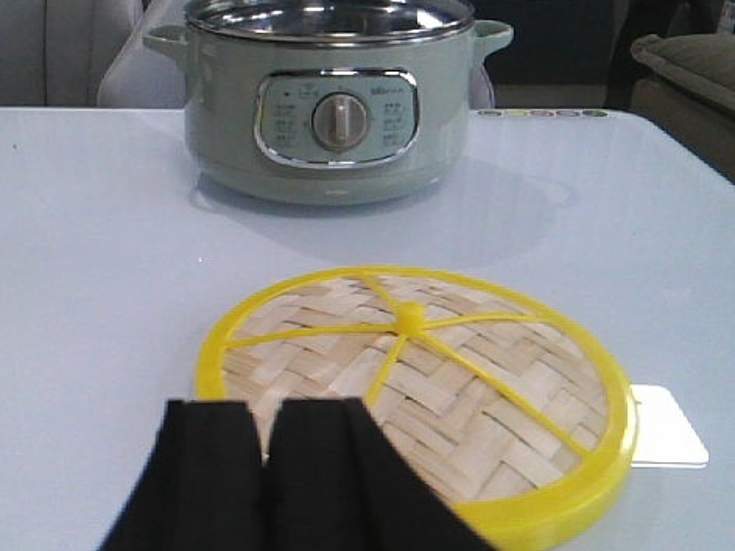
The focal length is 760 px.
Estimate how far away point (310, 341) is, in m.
0.398
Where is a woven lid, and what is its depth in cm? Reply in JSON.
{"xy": [502, 400], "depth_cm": 35.4}
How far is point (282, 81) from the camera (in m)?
0.553
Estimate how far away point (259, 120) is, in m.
0.571
